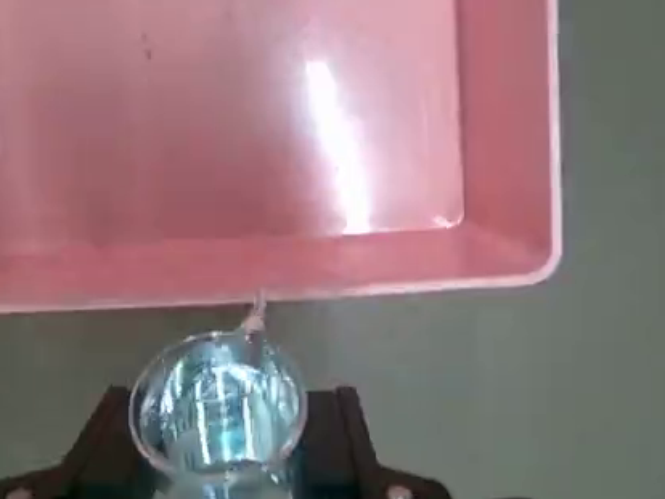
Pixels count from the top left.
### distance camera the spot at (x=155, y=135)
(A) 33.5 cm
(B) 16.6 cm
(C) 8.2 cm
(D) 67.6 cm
A

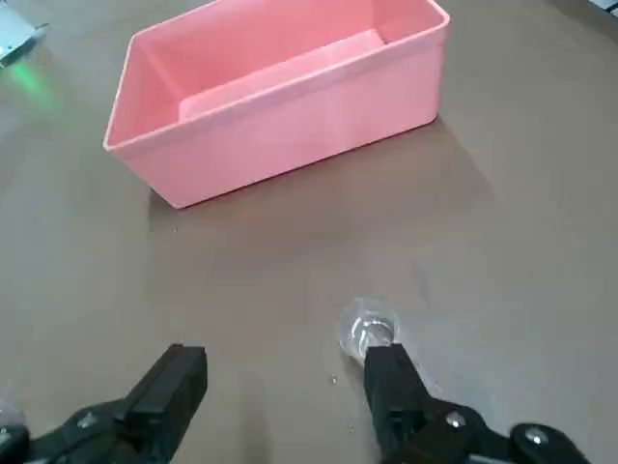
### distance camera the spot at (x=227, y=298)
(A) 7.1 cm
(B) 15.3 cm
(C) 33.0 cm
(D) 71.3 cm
C

